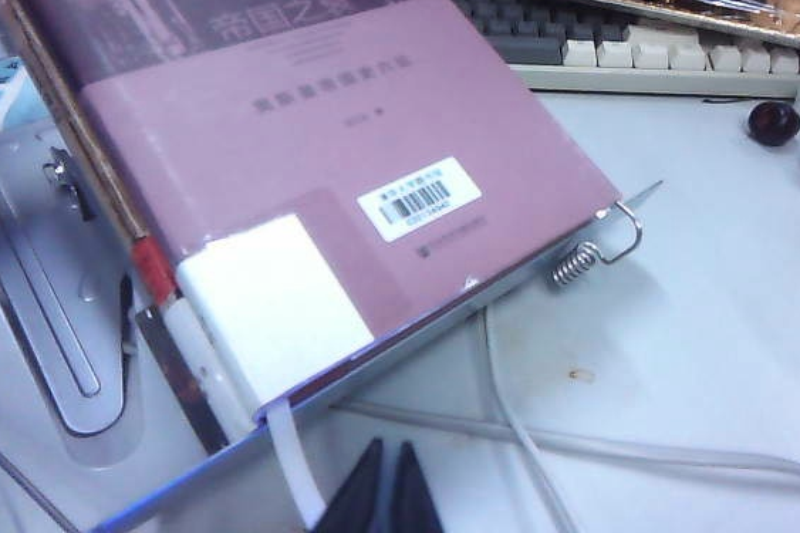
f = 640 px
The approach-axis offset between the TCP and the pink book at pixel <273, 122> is 13.0 cm.
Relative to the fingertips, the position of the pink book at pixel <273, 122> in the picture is higher.
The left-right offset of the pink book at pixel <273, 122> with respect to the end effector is 5.1 cm to the left.
